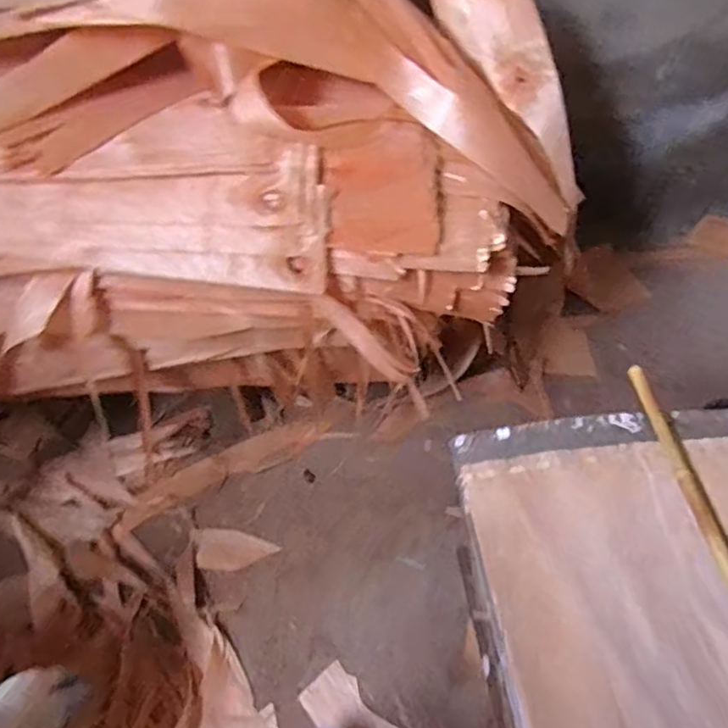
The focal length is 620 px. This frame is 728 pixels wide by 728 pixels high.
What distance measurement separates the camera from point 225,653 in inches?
50.82

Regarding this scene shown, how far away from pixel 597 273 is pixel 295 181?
1230mm

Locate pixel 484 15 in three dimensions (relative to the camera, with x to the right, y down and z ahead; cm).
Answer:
(22.7, -66.0, 119.6)

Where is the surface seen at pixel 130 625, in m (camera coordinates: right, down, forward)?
(-0.501, 0.559, 1.297)

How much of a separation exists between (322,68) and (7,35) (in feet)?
1.95

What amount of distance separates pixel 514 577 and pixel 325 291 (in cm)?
59.5

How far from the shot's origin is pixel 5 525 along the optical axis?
4.657 feet

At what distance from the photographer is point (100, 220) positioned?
109.1cm

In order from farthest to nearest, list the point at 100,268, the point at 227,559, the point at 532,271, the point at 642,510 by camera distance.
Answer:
the point at 227,559 → the point at 532,271 → the point at 100,268 → the point at 642,510

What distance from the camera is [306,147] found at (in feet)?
3.64

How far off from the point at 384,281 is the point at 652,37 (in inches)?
40.78

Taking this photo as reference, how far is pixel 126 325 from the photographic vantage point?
1.13 meters

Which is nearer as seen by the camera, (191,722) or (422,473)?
(191,722)

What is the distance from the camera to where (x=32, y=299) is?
1.05m

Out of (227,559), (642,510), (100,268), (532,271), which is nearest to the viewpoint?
(642,510)

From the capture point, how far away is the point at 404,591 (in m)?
1.40

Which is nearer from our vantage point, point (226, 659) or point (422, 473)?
point (226, 659)

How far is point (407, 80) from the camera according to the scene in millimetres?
1173

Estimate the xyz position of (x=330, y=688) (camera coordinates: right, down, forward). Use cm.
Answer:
(-6.9, 67.1, 126.9)

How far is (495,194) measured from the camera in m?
1.17

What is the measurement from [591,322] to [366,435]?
782 millimetres

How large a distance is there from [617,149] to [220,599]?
157.4cm

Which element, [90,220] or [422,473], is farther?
[422,473]
